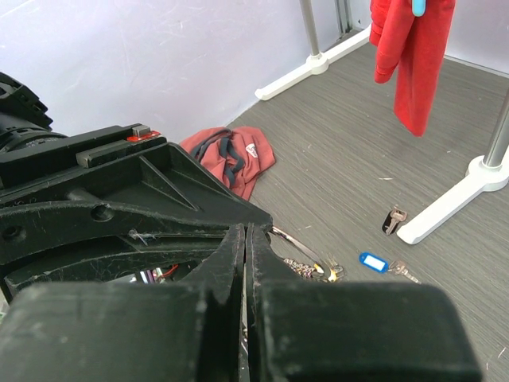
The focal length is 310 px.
Input: How far ahead of the fingertips is the blue-tagged key at (368, 259), measured along the gripper's pointing direction, in centimeters? No need to be exact. Don't use digits.
Output: seventeen centimetres
Input: How far do I shift left or right to line up with the blue-tagged key at (368, 259), in centimeters? No need to be exact. Don't use digits.
Output: twenty centimetres right
